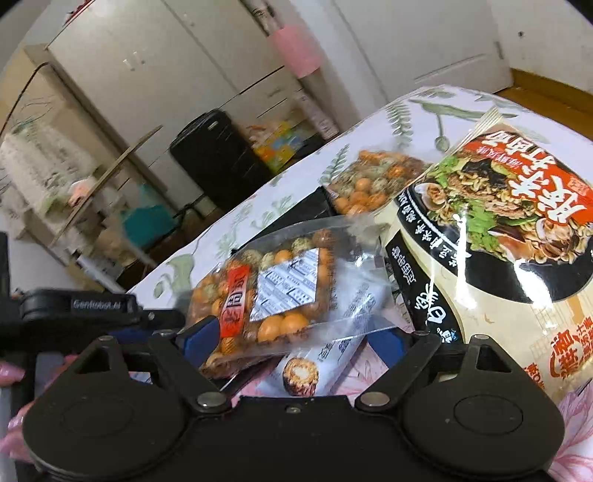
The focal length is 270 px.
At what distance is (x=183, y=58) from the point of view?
1.18 m

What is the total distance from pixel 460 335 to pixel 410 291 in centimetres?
3.7

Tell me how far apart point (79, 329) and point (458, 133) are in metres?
0.36

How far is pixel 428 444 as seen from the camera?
0.122 feet

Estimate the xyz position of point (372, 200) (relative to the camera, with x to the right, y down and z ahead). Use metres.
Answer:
(0.063, -0.044, 0.206)

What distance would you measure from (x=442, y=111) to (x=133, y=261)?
1.65 metres

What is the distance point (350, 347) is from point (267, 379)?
59mm

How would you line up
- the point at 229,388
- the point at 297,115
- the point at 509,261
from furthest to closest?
the point at 297,115 > the point at 229,388 > the point at 509,261

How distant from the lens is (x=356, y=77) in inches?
36.89

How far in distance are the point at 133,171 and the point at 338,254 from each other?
1731mm

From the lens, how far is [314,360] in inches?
5.82

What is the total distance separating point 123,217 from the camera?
1439 mm

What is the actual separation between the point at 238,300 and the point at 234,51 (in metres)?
1.64

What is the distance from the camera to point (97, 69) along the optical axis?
102.5 cm

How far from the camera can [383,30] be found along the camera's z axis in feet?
2.62

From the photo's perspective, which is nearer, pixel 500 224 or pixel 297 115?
pixel 500 224

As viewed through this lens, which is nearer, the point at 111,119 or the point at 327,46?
the point at 327,46

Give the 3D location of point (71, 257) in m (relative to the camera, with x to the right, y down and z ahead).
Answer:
(-1.543, 0.005, 1.488)

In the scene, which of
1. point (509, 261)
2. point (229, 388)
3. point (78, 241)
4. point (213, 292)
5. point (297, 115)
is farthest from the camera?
point (297, 115)

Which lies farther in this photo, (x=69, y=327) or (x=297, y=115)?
(x=297, y=115)

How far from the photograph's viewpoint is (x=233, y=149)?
4.532 ft

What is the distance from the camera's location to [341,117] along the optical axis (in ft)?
4.25

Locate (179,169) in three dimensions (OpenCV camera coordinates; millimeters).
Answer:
(-680, -533, 1530)
